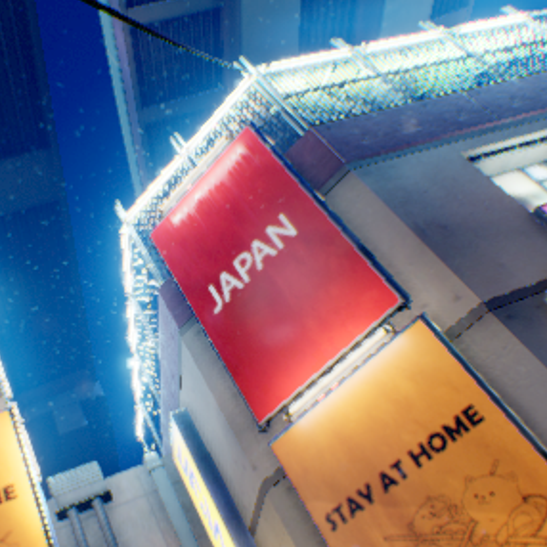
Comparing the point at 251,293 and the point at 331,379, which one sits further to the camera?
the point at 251,293

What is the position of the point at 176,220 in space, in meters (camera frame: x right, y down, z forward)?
(-1.74, -0.89, 10.75)

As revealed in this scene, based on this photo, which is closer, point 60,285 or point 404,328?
point 404,328

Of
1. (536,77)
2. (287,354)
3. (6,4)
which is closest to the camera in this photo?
(287,354)

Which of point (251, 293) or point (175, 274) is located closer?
point (251, 293)

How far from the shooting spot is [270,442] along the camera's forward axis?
27.4 feet

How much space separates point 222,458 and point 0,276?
18.9 m

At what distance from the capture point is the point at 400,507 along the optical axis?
7.17 m

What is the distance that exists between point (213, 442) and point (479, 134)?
659cm

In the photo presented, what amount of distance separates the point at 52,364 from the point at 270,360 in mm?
24803

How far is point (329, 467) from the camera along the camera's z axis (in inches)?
306

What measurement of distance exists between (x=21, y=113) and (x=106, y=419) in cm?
1838

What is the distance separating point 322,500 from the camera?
7689 millimetres

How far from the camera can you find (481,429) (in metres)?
7.03

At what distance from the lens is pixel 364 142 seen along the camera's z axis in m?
9.91

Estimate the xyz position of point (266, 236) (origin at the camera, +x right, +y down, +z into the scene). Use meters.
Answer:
(-0.15, -0.53, 9.55)

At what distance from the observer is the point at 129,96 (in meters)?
22.0

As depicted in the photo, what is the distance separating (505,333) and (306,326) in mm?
2509

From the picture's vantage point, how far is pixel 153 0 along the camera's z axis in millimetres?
19959

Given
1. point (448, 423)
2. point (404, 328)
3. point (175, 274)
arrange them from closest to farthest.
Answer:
point (448, 423) < point (404, 328) < point (175, 274)

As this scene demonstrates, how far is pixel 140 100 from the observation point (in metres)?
21.6

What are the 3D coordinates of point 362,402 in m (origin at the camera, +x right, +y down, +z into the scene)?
(1.09, 1.67, 7.85)

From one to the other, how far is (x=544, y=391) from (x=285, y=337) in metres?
3.28
